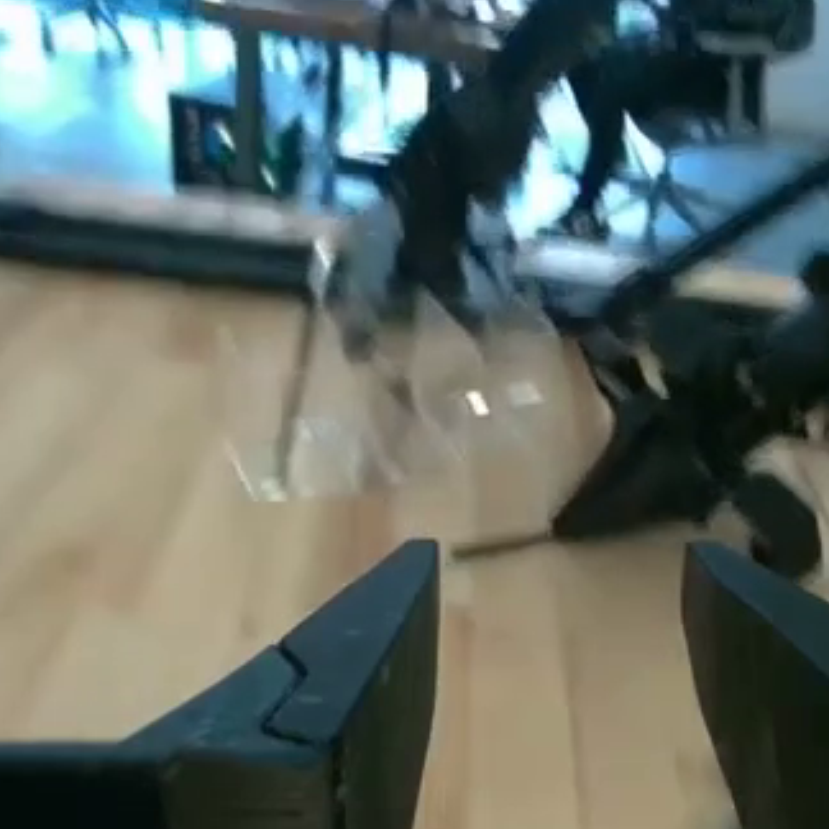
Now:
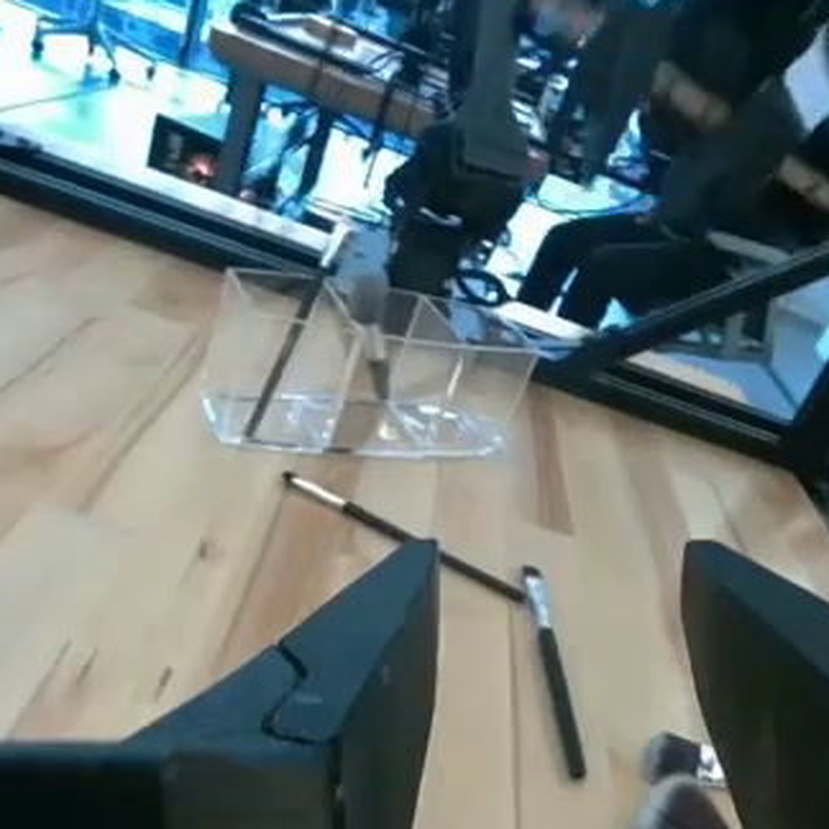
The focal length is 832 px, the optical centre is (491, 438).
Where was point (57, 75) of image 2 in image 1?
[72, 64]
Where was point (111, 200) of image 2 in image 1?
[114, 245]
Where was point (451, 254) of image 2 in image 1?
[459, 218]
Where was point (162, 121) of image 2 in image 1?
[175, 100]
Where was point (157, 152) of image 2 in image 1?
[178, 131]
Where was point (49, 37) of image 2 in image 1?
[55, 22]
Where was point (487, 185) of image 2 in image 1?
[485, 150]
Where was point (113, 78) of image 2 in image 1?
[125, 53]
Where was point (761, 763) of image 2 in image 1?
on the gripper
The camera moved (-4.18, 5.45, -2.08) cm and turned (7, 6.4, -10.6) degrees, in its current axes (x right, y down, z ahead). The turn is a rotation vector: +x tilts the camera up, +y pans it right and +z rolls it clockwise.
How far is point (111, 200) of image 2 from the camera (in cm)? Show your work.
In image 1: (114, 245)
Lens distortion: small
Corrected for the turn = (114, 245) rotated by (-7, -6.4, 10.6) degrees = (43, 265)
Disparity in x = 43 - 111 = -68 px
Pixels from centre = 43 - 491 = -448 px
Depth = (focal length * move right - pixels from centre * move ahead) / disparity = (832 * (-4.18) - (-448) * (-2.08)) / (-68) = (-3477.76 - 931.84) / (-68) = -4409.6 / (-68) = 64.8 cm
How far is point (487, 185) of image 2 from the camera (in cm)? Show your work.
In image 1: (485, 150)
Lens distortion: small
Corrected for the turn = (485, 150) rotated by (-7, -6.4, 10.6) degrees = (436, 254)
Disparity in y = 254 - 185 = 69 px
Pixels from centre = 254 - 438 = -184 px
Depth = (focal length * move down - pixels from centre * move ahead) / disparity = (832 * 5.45 - (-184) * (-2.08)) / 69 = (4534.4 - 382.72) / 69 = 4151.68 / 69 = 60.2 cm
